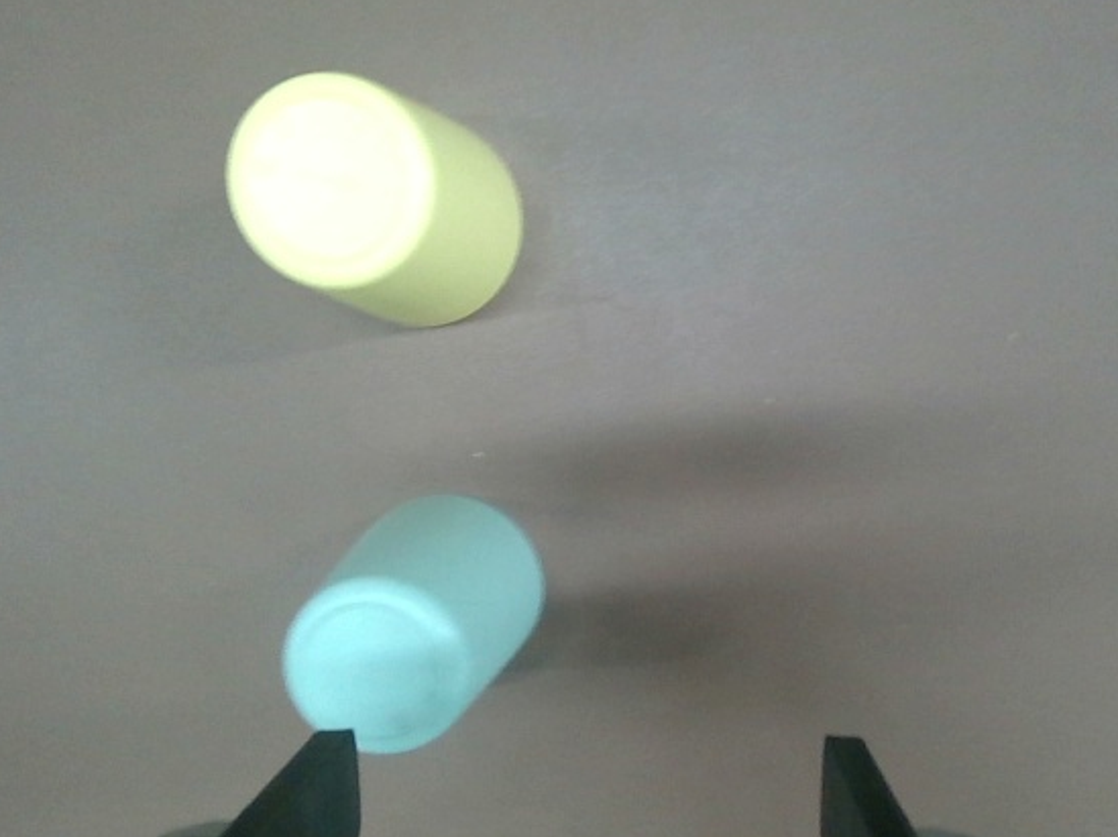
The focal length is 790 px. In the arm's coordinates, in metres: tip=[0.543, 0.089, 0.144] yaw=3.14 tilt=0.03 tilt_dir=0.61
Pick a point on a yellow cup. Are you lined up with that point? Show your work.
Yellow cup: at (367, 198)
Going straight down, the gripper lands at: (629, 568)
Offset right in the image ≈ -0.064 m
Offset up in the image ≈ 0.125 m
Image right, in the arm's axes = (cos(yaw), sin(yaw)) = (cos(3.14), sin(3.14)) = (-1.000, 0.002)
Image up, in the arm's axes = (-sin(yaw), cos(yaw)) = (-0.002, -1.000)
Move = offset right × image right + offset up × image up = -0.064 × (-1.000, 0.002) + 0.125 × (-0.002, -1.000) = (0.064, -0.125) m
New position = tip + move = (0.543, 0.089) + (0.064, -0.125) = (0.607, -0.036) m
Length of the move = √(0.064² + (-0.125)²) = 0.140 m
Lined up (within 0.02 m)? 0.140 ≥ 0.02, so no
